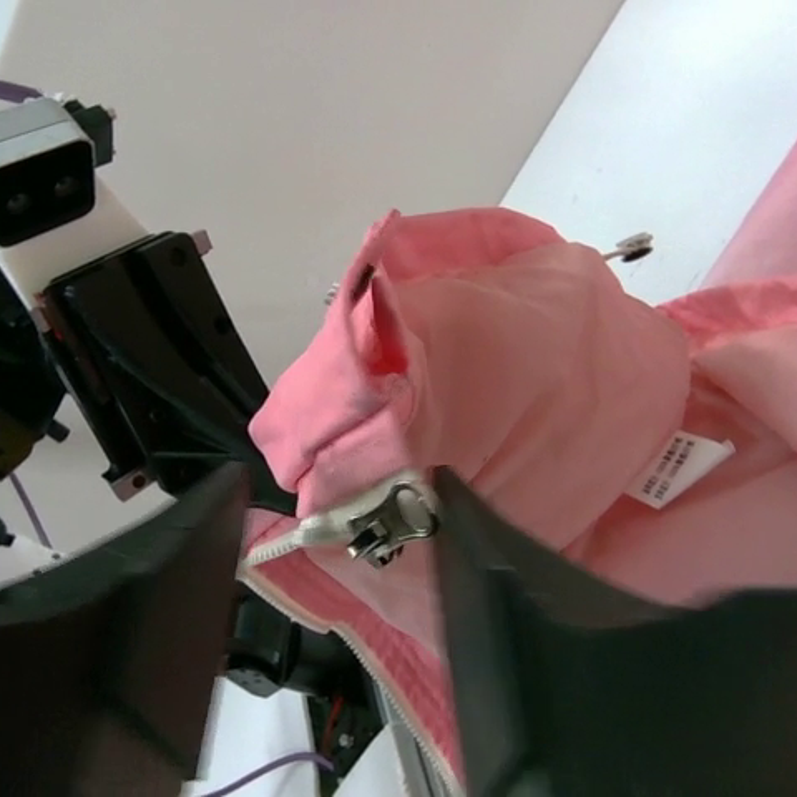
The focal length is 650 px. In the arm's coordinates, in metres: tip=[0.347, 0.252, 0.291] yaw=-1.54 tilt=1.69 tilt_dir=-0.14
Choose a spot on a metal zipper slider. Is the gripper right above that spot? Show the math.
Metal zipper slider: pixel (389, 518)
Spot straight below the gripper: right of the picture
Error right in the picture ≈ 0.006 m (measured in the arm's xy plane; from this camera angle, the point appears left of the landing spot)
Error up in the picture ≈ -0.011 m
Picture right, in the arm's axes = (cos(yaw), sin(yaw)) = (cos(-1.54), sin(-1.54)) = (0.031, -1.000)
Picture up, in the arm's axes = (-sin(yaw), cos(yaw)) = (1.000, 0.031)
Move = error right × picture right + error up × picture up = 0.006 × (0.031, -1.000) + (-0.011) × (1.000, 0.031) = (-0.011, -0.006) m
Goal = tip + move = (0.347, 0.252) + (-0.011, -0.006) = (0.336, 0.246) m
Distance to move = √((-0.011)² + (-0.006)²) = 0.013 m
Lined up (within 0.02 m)? 0.013 < 0.02, so yes
